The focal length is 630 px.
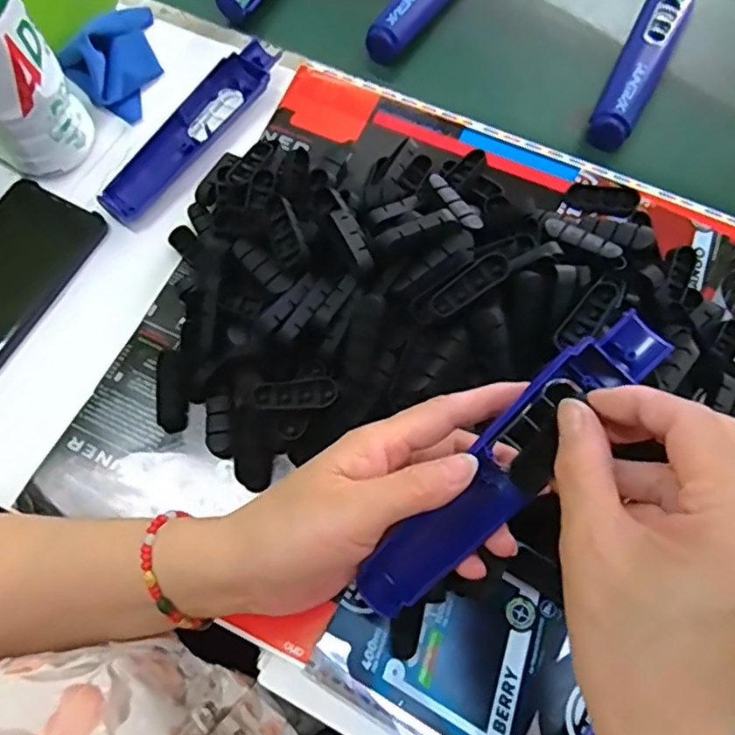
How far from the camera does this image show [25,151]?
16.74 inches

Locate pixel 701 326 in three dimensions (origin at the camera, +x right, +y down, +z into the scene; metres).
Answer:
(0.210, -0.026, 0.393)

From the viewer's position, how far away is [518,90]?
1.972ft

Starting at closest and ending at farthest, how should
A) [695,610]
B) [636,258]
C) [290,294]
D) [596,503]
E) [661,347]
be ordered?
[695,610] → [596,503] → [661,347] → [290,294] → [636,258]

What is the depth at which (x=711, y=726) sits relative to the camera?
0.194 m

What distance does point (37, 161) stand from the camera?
1.429ft

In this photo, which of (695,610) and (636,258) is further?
(636,258)

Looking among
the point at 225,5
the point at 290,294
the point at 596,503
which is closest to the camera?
the point at 596,503

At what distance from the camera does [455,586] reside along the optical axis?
0.350m

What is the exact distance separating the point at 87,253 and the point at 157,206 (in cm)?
5.9

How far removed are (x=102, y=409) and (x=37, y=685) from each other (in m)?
0.190

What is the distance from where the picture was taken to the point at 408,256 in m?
0.355

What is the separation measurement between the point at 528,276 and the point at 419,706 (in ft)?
0.775

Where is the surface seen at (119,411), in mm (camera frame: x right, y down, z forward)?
(-156, 28, 394)

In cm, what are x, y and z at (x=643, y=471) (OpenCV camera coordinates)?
(11.1, 4.2, 25.1)

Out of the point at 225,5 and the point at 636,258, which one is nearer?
the point at 636,258

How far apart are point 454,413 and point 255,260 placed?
15.7 cm

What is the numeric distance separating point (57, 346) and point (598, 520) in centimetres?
36.0

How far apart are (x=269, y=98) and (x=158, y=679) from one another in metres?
0.398

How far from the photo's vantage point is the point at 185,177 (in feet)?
1.476

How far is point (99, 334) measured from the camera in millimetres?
436

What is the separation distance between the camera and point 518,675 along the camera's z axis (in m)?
0.333

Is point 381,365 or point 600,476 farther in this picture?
point 381,365
